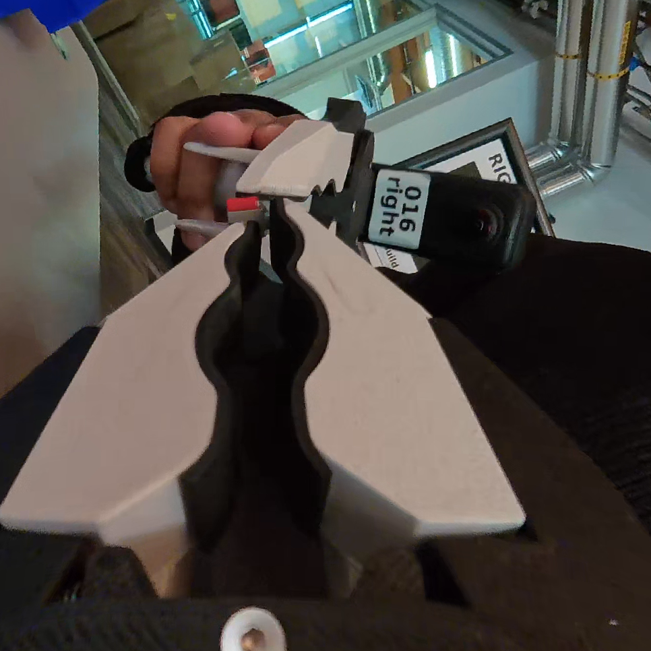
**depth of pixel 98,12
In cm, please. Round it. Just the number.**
354

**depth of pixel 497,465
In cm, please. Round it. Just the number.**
8

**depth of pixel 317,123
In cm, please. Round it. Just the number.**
19

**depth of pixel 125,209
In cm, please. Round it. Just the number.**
205

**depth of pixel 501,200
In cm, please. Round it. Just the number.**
27

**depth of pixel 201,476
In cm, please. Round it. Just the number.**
7

